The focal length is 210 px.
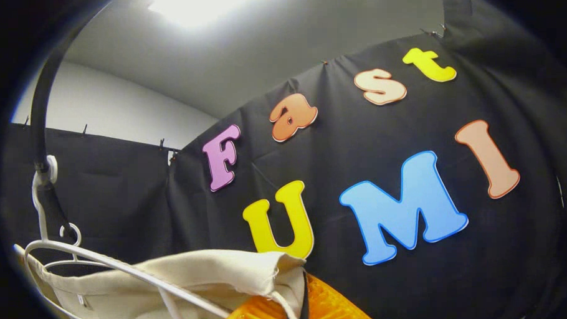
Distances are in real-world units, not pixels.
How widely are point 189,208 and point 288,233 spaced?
24.72 inches

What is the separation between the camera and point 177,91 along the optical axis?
2023 mm

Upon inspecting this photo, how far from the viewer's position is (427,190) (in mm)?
455

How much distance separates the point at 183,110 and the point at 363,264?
8.198ft

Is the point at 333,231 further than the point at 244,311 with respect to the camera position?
Yes

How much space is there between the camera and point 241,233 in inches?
28.65

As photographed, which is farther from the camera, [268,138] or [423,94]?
[268,138]

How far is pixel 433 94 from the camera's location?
0.538m

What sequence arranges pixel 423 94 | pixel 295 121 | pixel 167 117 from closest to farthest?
pixel 423 94 → pixel 295 121 → pixel 167 117

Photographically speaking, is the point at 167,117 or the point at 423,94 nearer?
the point at 423,94

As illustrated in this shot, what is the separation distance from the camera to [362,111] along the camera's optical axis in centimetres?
67.1

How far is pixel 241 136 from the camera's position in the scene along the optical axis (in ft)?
3.147

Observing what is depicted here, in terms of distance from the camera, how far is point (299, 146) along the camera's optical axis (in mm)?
754

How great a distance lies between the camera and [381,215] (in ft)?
1.646

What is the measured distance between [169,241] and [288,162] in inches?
34.54

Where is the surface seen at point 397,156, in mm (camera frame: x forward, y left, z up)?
(544, -348, 22)

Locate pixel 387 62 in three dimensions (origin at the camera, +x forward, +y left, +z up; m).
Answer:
(0.702, -0.441, 0.513)

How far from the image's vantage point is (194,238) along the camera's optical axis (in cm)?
85.5

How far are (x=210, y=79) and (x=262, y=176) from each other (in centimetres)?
180.7

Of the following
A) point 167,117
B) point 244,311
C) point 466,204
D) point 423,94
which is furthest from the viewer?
point 167,117

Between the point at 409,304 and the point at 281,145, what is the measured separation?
79.3 cm

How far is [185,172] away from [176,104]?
1517mm

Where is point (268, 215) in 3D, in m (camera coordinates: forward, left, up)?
(0.702, 0.058, -0.232)
